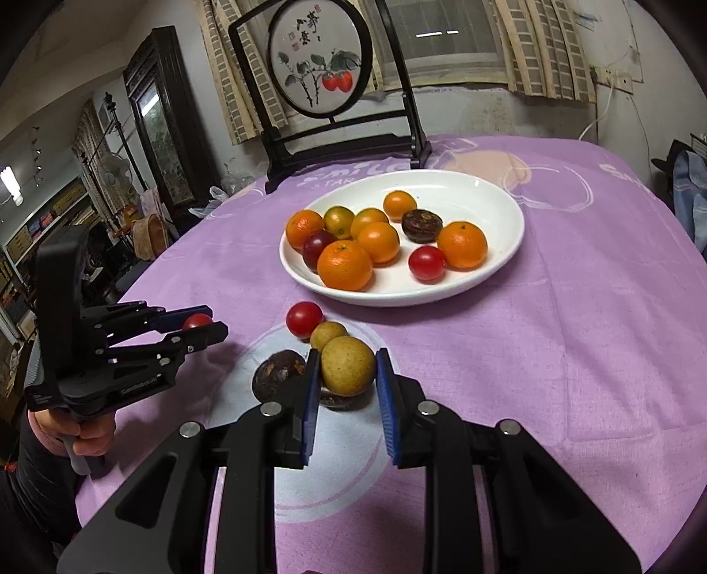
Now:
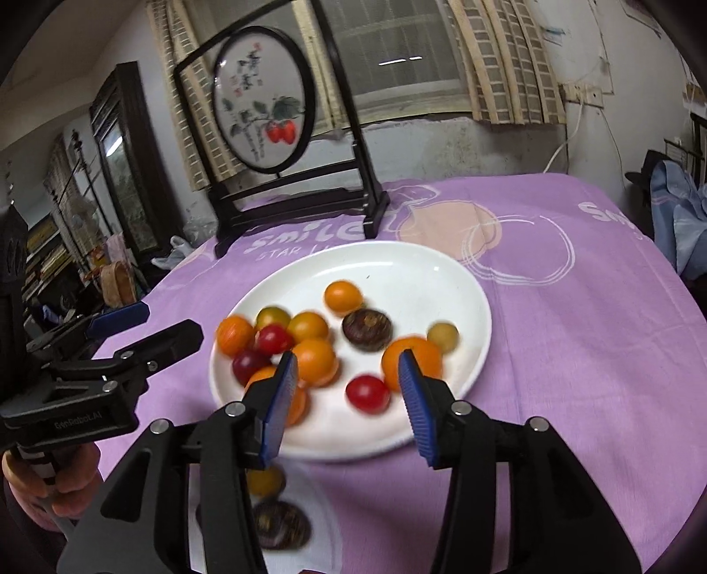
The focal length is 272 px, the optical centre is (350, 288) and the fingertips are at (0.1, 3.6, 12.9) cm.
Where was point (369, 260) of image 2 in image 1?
[419, 183]
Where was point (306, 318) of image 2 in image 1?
[370, 213]
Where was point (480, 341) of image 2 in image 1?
[515, 237]
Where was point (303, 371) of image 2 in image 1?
[370, 247]
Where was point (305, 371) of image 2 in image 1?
[372, 247]
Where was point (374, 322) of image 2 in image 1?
[429, 217]
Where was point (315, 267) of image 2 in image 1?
[372, 187]
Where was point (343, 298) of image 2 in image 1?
[400, 203]
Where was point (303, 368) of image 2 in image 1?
[370, 244]
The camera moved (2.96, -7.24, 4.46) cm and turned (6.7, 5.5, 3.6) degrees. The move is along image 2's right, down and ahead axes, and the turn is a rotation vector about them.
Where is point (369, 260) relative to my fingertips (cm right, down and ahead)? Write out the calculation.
In image 1: (419, 183)
Lens distortion: too large to triangulate
Depth ≈ 32.3 cm
Right of the camera = (x − centre x) × depth ÷ focal length = (369 − 350) × 32.3 ÷ 272 = 2.3 cm
Down from the camera = (y − centre y) × depth ÷ focal length = (260 − 288) × 32.3 ÷ 272 = -3.3 cm
From the fingertips = (right, down, depth) − fingertips = (2.3, -3.3, 32.3) − (0.1, 3.6, 12.9) = (2.2, -6.9, 19.4) cm
Between the fingers? no
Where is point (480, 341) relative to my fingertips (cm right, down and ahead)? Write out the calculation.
In image 1: (515, 237)
Lens distortion: too large to triangulate
Depth ≈ 17.6 cm
Right of the camera ≈ 9.3 cm
Down from the camera ≈ 3.8 cm
From the fingertips = (right, down, depth) − fingertips = (9.3, 3.8, 17.6) − (0.1, 3.6, 12.9) = (9.2, 0.2, 4.7) cm
Between the fingers? no
